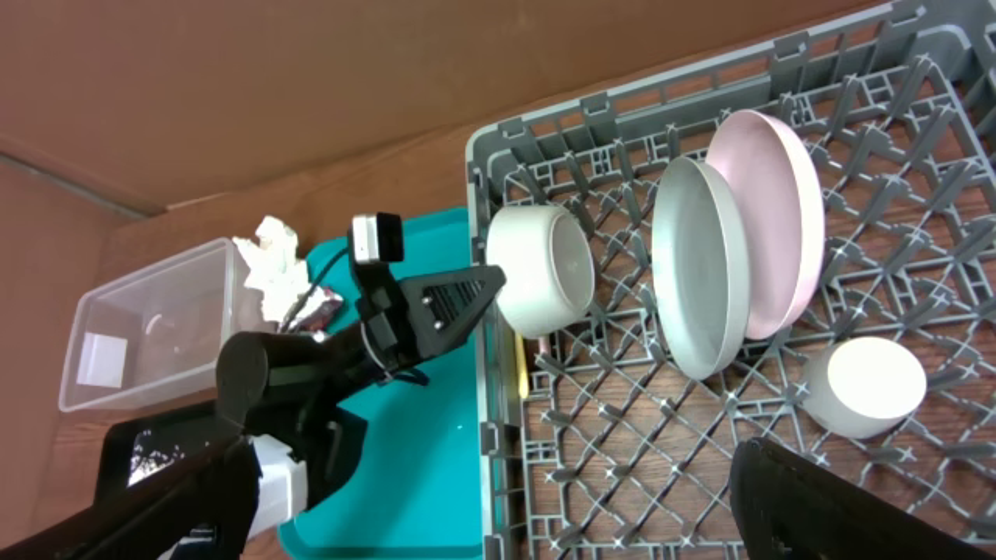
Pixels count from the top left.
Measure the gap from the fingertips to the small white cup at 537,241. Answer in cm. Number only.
31.0
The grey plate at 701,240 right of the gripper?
yep
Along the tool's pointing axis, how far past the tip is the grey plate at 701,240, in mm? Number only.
335
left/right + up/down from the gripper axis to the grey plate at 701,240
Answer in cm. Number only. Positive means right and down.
(17.5, 7.9)
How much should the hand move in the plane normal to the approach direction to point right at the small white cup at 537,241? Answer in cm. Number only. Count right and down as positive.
(3.2, 6.8)
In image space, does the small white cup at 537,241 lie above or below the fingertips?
above
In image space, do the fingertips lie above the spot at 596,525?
yep
